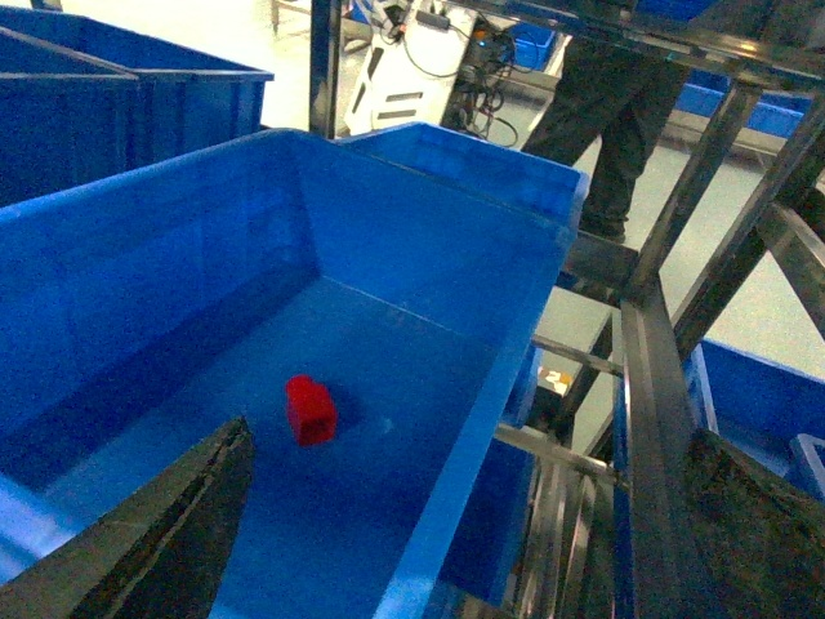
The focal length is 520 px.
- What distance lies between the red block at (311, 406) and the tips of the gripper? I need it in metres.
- About 0.338 m
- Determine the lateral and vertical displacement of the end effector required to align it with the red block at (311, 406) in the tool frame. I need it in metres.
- Left 0.100 m and down 0.202 m
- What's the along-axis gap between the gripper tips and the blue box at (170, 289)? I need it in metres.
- About 0.342 m
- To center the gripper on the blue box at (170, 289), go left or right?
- Left
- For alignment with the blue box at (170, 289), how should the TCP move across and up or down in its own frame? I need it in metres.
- Left 0.240 m and down 0.141 m
